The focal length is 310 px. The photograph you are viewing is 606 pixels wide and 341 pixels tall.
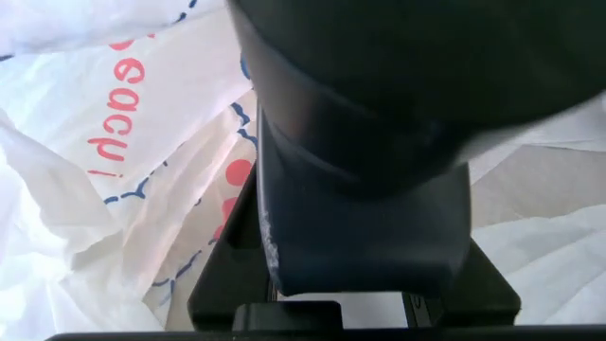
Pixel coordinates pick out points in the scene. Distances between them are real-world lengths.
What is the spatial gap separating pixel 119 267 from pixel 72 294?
2.1cm

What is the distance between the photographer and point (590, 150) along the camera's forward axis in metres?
0.157

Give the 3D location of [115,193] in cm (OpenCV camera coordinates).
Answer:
(-8.4, 1.3, 14.0)

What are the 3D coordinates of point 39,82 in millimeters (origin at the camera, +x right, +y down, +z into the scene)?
(-93, -30, 109)

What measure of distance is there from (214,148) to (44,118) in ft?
0.229

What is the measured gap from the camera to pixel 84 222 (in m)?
0.128

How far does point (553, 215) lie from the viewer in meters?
0.144

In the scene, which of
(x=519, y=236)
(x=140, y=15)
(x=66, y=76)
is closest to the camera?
(x=140, y=15)

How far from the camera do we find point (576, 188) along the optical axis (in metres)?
0.149

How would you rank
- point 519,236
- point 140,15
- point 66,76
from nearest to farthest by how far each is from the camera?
point 140,15, point 66,76, point 519,236

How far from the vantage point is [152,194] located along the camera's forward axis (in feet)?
0.487

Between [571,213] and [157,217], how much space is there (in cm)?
19.9

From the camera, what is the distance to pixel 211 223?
0.566 feet

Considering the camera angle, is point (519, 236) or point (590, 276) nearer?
point (590, 276)

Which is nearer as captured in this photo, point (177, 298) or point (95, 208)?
point (95, 208)

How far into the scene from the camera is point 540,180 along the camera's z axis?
156 millimetres

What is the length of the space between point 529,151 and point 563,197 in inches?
1.17

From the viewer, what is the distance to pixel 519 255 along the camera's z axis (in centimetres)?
13.4

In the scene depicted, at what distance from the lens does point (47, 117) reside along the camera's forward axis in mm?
118

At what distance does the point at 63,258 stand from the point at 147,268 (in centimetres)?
3.8

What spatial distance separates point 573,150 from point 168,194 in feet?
0.691

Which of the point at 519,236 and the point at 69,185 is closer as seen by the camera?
the point at 69,185

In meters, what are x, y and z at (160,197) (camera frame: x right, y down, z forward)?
(-0.069, 0.015, 0.151)
